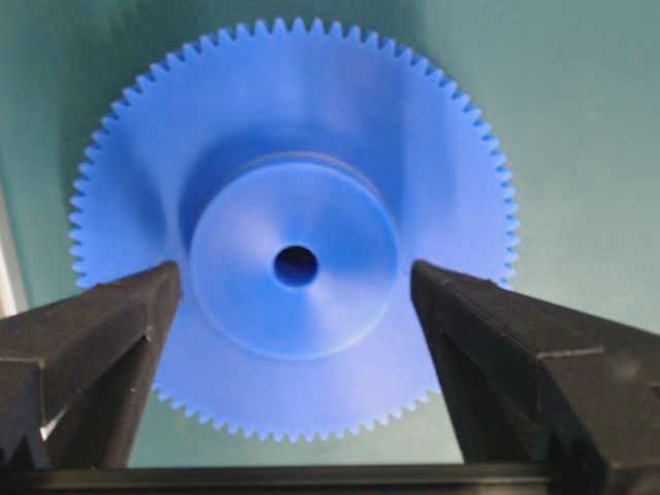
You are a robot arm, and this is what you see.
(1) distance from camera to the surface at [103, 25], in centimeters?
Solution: The surface at [103, 25] sits about 18.8 cm away.
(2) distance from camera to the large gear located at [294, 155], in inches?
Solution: Its depth is about 7.4 in.
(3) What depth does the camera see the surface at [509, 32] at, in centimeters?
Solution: Around 19.0 cm.
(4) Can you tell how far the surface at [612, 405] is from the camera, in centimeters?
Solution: Around 8.9 cm.
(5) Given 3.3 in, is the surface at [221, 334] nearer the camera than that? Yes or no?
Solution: no
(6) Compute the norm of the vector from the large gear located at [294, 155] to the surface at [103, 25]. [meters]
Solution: About 0.067 m.
